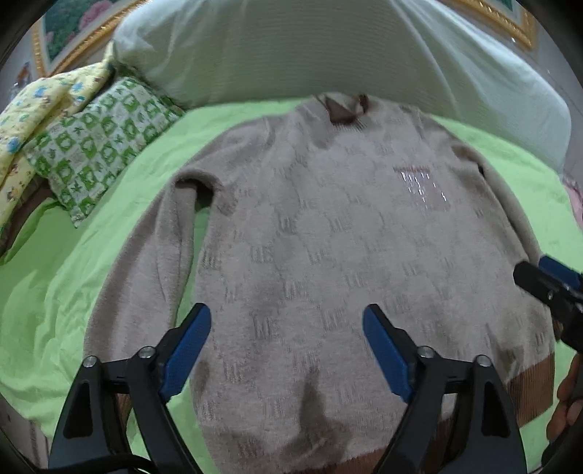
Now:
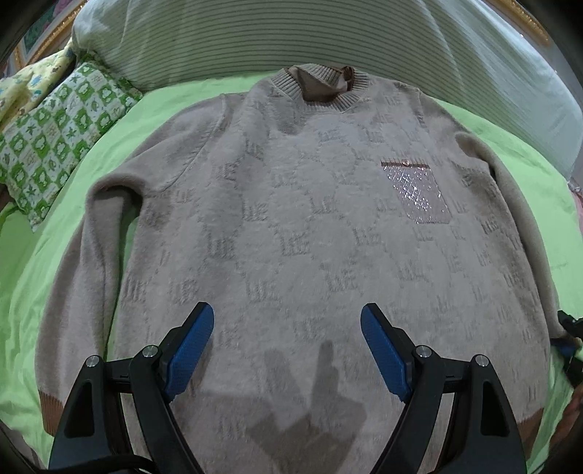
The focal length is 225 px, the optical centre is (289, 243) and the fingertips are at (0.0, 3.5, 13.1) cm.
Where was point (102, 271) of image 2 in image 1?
[178, 246]
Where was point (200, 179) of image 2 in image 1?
[258, 181]
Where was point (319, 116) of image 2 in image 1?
[343, 135]
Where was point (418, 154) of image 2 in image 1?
[421, 161]
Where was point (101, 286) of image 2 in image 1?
[177, 258]
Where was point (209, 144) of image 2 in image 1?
[261, 155]
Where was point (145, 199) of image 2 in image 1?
[216, 192]
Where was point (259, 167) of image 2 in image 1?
[305, 172]
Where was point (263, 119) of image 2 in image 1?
[302, 136]
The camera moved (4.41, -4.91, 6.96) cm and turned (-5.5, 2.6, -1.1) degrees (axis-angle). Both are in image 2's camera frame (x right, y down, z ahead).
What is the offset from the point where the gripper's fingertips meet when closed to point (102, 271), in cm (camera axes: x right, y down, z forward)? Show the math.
Same point in image 1: (178, 246)
Lens distortion: too large to triangulate
Depth ≈ 15.9 cm
Right of the camera ≈ -18.1 cm
Down from the camera ≈ 2.6 cm
From the fingertips = (right, down, depth) − fingertips = (-18.1, 2.6, 15.9) − (0.0, 3.5, 13.1) = (-18.1, -0.9, 2.8) cm
Between the fingers? no
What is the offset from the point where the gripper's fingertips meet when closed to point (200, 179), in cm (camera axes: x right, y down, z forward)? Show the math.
Same point in image 1: (258, 181)
Lens distortion: too large to triangulate
Depth ≈ 22.3 cm
Right of the camera ≈ -9.7 cm
Down from the camera ≈ -7.0 cm
From the fingertips = (right, down, depth) − fingertips = (-9.7, -7.0, 22.3) − (0.0, 3.5, 13.1) = (-9.7, -10.5, 9.2) cm
Between the fingers? no
